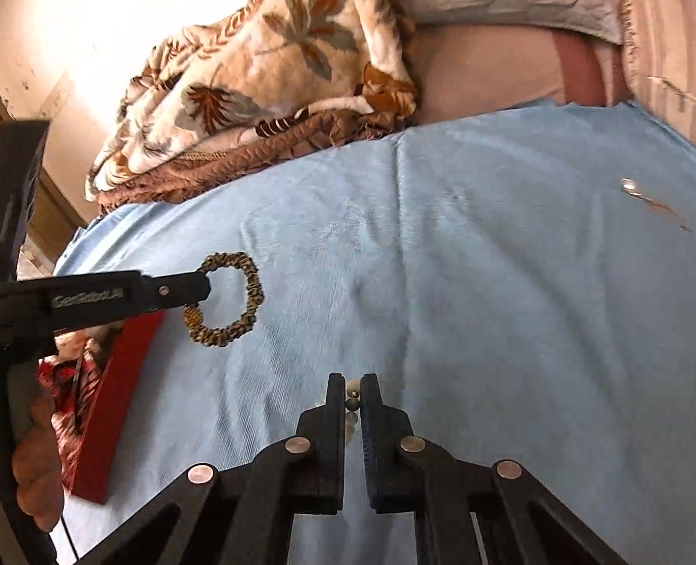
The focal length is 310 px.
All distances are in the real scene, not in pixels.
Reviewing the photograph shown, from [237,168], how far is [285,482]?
50.0 centimetres

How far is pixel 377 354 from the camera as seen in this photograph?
0.190m

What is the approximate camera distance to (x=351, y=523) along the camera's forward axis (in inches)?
4.87

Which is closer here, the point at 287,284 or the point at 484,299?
the point at 484,299

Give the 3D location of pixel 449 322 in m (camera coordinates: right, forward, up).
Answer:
(0.064, 0.188, -0.024)

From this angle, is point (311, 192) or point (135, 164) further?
point (135, 164)

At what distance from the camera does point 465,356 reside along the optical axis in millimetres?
169

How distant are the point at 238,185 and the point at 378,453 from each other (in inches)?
18.43

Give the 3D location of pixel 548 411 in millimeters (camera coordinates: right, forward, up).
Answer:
(106, 129, -66)

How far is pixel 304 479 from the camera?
2.61 inches

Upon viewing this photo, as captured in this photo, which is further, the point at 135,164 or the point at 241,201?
the point at 135,164

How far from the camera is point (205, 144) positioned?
0.441 meters

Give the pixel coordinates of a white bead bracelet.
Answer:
(351,400)

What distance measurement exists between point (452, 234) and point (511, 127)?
8.90 inches

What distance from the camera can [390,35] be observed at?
0.300 m

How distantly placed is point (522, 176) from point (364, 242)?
169mm

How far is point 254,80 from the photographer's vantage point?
35.7cm

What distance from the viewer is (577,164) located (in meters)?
0.243

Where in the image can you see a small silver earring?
(630, 186)
